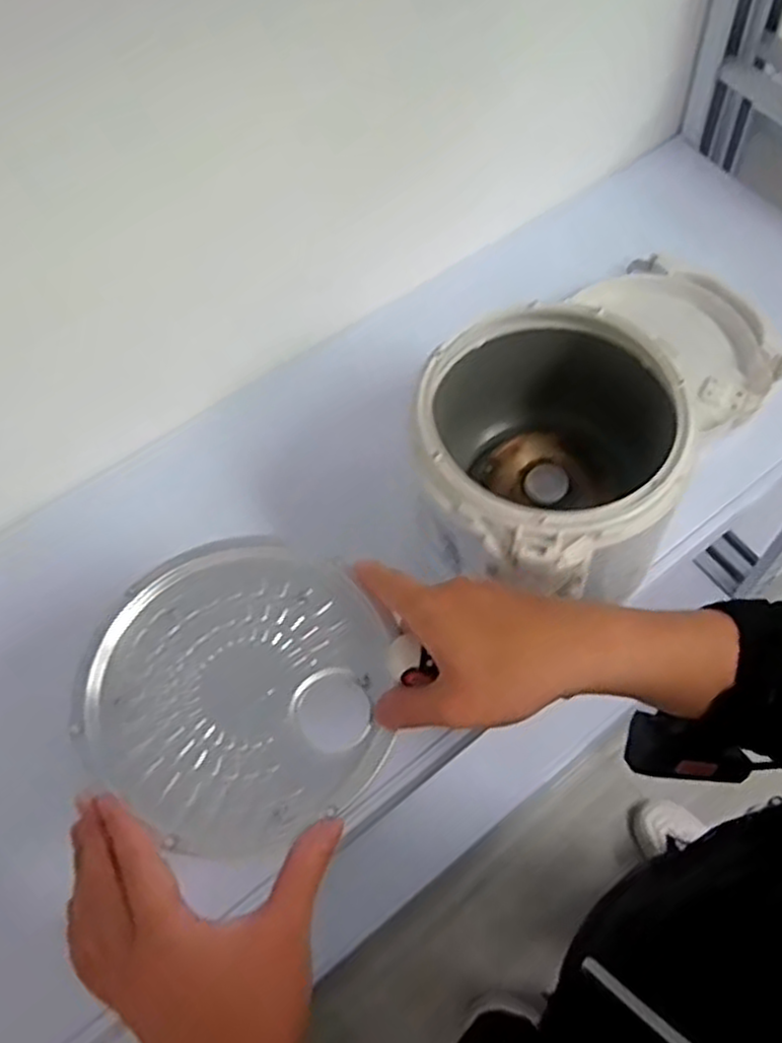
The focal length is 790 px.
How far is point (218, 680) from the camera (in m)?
0.456
